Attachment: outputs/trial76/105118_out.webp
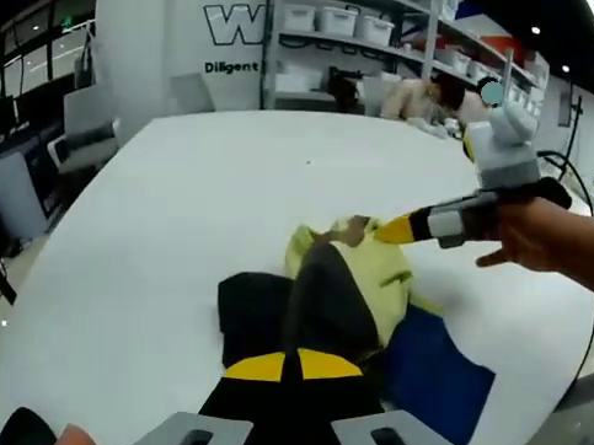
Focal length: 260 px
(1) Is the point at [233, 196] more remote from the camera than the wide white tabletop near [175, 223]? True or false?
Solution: true
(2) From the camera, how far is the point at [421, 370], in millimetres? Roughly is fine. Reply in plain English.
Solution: Somewhere near 181 millimeters.
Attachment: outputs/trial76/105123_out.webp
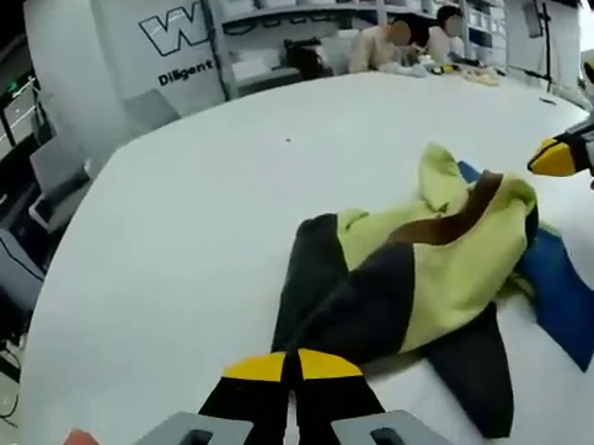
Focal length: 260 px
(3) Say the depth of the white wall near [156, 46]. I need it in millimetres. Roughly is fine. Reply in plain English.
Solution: It's about 1714 millimeters away.
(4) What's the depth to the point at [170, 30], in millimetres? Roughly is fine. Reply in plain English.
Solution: Depth: 1682 millimeters.
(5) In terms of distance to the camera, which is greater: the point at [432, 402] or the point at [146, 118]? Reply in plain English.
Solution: I'd go with the point at [146, 118].
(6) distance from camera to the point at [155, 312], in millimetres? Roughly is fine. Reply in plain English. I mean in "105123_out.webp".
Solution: Around 203 millimeters.
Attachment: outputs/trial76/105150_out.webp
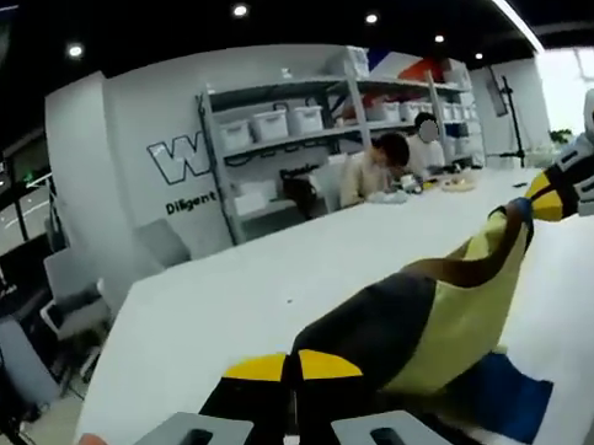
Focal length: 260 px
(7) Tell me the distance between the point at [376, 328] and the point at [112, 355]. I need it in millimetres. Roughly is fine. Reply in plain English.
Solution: 598 millimeters or so.
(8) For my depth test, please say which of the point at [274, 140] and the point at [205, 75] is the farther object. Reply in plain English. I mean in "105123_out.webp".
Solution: I think the point at [205, 75].
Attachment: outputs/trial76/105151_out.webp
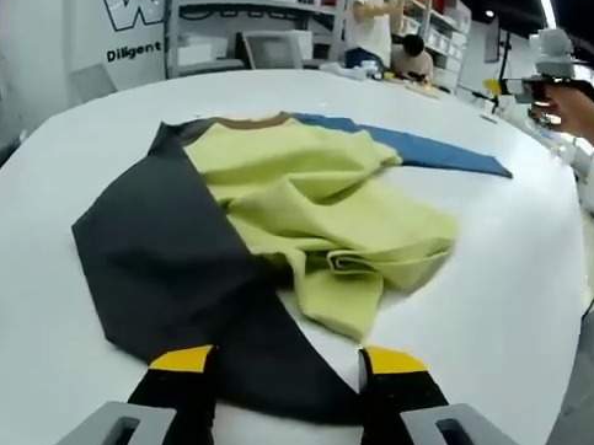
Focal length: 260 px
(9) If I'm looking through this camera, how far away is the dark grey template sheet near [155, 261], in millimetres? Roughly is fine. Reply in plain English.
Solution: It's about 144 millimeters away.
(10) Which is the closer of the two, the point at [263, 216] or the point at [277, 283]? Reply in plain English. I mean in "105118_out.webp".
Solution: Closer: the point at [277, 283]
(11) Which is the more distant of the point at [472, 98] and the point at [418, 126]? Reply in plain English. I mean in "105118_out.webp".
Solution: The point at [472, 98] is the farther one.
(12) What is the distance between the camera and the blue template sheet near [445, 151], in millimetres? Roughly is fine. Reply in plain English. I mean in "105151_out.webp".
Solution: Close to 388 millimeters.
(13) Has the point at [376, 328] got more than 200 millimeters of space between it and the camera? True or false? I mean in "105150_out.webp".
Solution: false
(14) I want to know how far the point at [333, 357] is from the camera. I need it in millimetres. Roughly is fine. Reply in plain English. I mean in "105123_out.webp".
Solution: The depth is 94 millimeters.
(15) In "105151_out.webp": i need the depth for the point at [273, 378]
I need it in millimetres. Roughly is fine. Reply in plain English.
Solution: Somewhere near 106 millimeters.
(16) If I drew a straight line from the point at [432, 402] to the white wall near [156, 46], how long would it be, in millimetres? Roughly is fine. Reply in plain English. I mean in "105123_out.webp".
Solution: roughly 2711 millimeters
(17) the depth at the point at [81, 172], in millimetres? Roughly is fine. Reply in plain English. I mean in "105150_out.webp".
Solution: Its depth is about 1739 millimeters.
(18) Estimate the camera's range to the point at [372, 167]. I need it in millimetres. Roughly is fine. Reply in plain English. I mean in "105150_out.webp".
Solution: The point at [372, 167] sits about 1669 millimeters away.
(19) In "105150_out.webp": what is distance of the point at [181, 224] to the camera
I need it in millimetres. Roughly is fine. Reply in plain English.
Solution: The point at [181, 224] sits about 2443 millimeters away.
